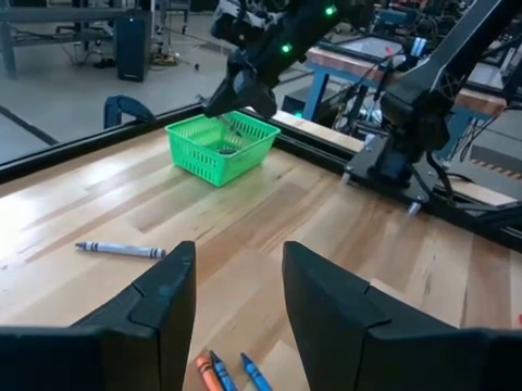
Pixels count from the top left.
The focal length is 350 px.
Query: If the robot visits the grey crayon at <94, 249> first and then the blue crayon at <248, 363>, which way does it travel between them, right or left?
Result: Right.
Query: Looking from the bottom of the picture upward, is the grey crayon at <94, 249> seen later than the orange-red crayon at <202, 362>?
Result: Yes.
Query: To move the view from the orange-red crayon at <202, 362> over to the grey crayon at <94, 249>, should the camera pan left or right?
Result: Left.
